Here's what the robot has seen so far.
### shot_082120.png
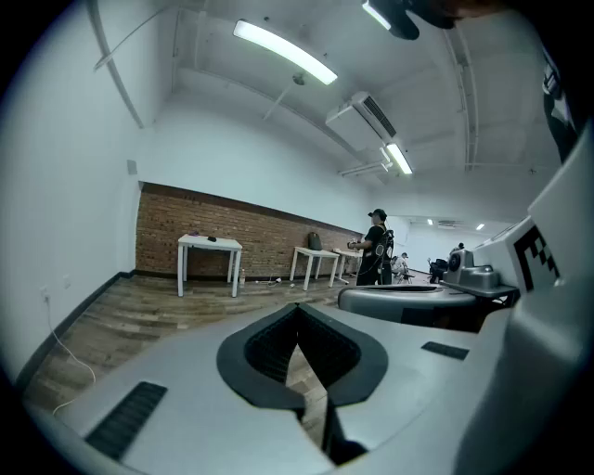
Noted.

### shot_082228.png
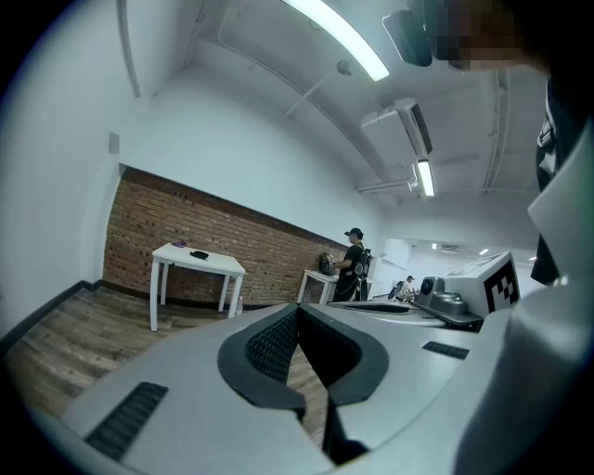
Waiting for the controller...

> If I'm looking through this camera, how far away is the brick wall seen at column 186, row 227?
1.40 m
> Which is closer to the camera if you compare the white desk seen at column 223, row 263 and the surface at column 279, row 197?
the white desk seen at column 223, row 263
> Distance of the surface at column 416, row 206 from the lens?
3.23 m
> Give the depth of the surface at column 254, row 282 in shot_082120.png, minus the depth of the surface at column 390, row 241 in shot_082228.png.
-1.43 m
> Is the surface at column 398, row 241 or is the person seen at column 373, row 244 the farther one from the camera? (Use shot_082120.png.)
the surface at column 398, row 241
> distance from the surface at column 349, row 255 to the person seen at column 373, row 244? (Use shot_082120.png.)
1.65 m
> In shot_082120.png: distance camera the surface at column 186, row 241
1.45 m
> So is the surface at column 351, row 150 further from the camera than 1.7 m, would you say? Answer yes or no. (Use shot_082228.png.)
yes
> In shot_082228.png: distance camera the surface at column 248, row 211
1.83 m
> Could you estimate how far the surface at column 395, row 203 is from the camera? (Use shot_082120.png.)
3.65 m
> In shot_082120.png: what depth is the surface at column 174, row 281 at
1.75 m
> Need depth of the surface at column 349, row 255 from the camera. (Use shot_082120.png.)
3.50 m
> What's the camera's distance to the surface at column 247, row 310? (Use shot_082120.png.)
1.63 m
